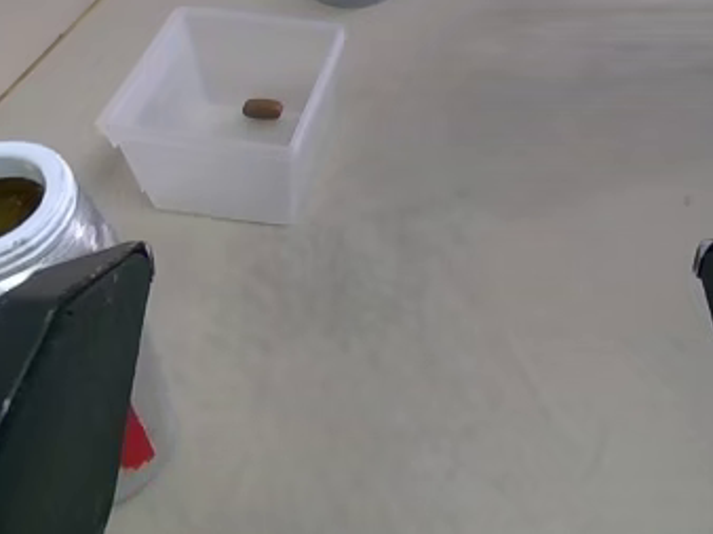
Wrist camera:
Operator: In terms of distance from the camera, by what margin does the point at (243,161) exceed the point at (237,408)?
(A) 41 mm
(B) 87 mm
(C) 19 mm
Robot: A
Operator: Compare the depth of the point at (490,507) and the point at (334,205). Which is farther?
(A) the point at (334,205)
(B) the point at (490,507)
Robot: A
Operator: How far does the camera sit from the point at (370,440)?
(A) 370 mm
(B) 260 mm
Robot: B
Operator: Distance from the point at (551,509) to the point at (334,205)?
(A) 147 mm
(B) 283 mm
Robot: A
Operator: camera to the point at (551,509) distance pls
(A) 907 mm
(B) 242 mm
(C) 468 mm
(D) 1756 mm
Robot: B
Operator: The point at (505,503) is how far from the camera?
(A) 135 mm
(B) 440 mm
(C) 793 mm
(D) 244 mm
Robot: D
